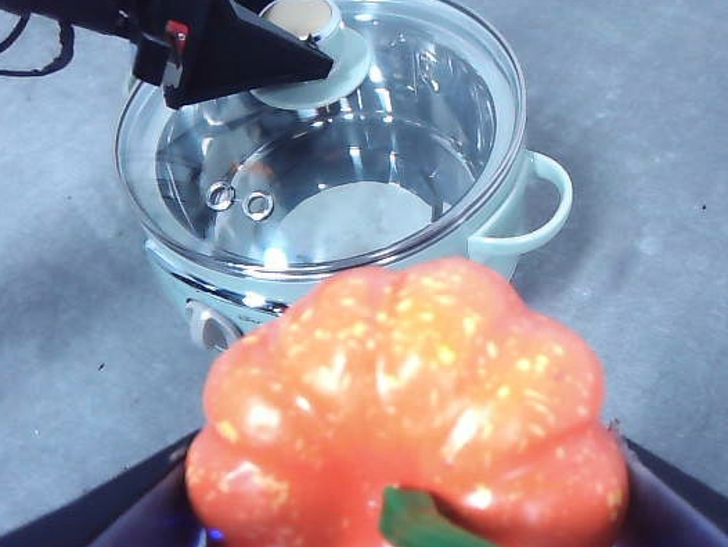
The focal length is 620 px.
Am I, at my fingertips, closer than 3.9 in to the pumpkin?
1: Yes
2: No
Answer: 1
